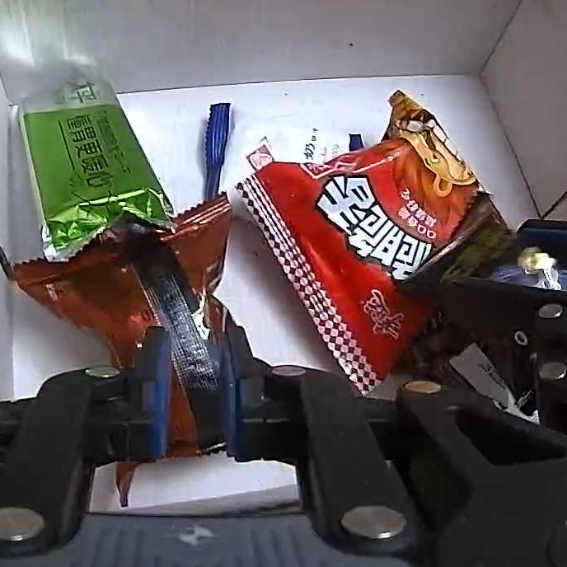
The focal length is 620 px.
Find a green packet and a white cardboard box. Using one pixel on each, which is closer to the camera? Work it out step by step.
Green packet: at (92, 175), depth: about 23.3 cm
White cardboard box: at (275, 11), depth: about 28.2 cm
Depths: 23.3 < 28.2
Answer: green packet
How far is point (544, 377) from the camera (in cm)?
12.5
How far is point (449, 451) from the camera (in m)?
0.067
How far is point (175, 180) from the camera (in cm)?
29.1
